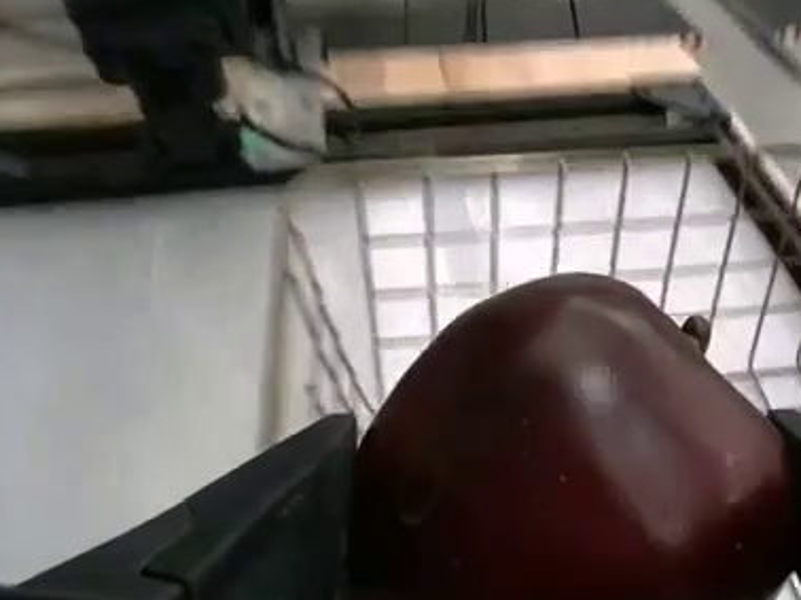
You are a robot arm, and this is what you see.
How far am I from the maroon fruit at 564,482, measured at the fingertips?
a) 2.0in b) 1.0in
b
